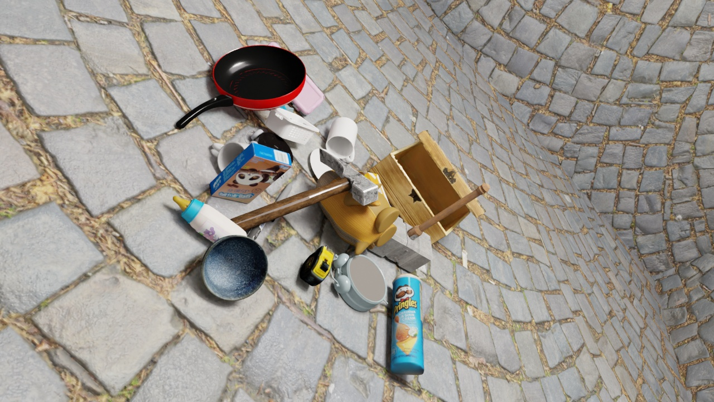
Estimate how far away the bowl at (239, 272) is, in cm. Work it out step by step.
Edge pixels: (201, 268), (267, 268)
True size parallel to the image plane ≈ 11.5 cm
Apparent size = 267 − 201 = 66 px
Focal length ≈ 510 px
Distance from the camera = focal length × true size / apparent size = 510 × 11.5 / 66 = 88.9 cm
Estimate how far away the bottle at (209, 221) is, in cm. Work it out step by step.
Edge pixels: (173, 196), (246, 235)
True size parallel to the image plane ≈ 14.9 cm
Apparent size = √((246 − 173)² + (235 − 196)²) = 83 px
Distance from the camera = focal length × true size / apparent size = 510 × 14.9 / 83 = 91.6 cm
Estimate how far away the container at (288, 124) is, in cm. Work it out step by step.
Edge pixels: (268, 114), (311, 137)
True size parallel to the image plane ≈ 11.4 cm
Apparent size = √((311 − 268)² + (137 − 114)²) = 49 px
Distance from the camera = focal length × true size / apparent size = 510 × 11.4 / 49 = 118.7 cm
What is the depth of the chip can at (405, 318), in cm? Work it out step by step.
Edge pixels: (407, 273), (407, 374)
True size parallel to the image plane ≈ 22.6 cm
Apparent size = 374 − 273 = 101 px
Distance from the camera = focal length × true size / apparent size = 510 × 22.6 / 101 = 114.1 cm
